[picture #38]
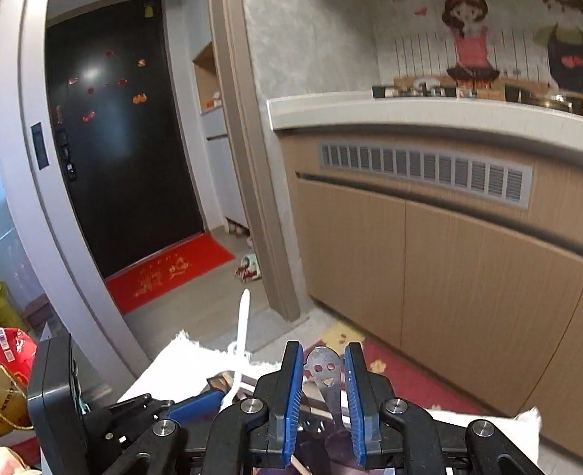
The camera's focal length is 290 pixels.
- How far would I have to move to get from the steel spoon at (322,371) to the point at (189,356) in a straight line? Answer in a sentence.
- The Euclidean distance from the steel spoon at (322,371) to the point at (189,356) measures 0.405 m.
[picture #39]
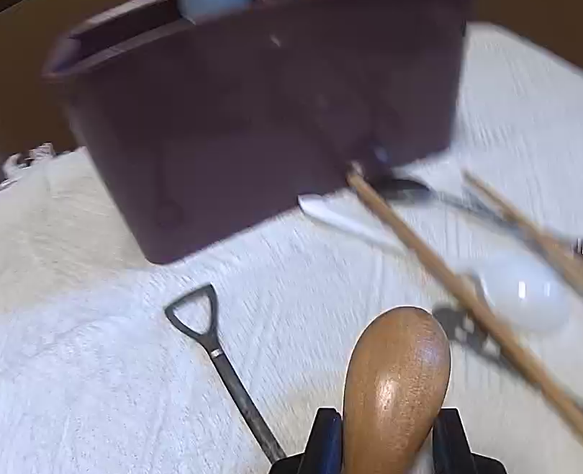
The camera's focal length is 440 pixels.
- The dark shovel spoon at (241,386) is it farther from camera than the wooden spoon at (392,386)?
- yep
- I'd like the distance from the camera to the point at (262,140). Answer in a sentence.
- As far as I can tell, the point at (262,140) is 0.196 m from the camera.
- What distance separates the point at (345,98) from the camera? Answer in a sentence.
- The distance between the lens and the point at (345,98) is 0.198 m.
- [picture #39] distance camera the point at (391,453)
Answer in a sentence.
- The camera is separated from the point at (391,453) by 0.099 m.
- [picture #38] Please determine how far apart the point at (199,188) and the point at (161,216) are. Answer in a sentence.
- The point at (199,188) and the point at (161,216) are 0.397 m apart.
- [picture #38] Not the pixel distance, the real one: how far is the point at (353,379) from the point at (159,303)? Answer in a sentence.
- The estimated distance from the point at (159,303) to the point at (353,379) is 1.755 m.
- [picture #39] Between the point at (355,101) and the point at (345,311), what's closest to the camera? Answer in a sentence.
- Comparing the point at (355,101) with the point at (345,311), the nearer to the camera is the point at (345,311).
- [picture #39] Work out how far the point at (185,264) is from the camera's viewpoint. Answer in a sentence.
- As far as I can tell, the point at (185,264) is 0.207 m from the camera.
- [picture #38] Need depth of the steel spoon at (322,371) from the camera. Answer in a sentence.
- From where the picture was taken, the steel spoon at (322,371) is about 0.115 m away.
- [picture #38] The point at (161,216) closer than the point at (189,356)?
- nope
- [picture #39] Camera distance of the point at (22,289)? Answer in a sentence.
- The distance from the camera to the point at (22,289) is 0.218 m.
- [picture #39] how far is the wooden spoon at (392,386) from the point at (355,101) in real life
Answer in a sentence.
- The direct distance between the point at (355,101) and the wooden spoon at (392,386) works out to 0.138 m.
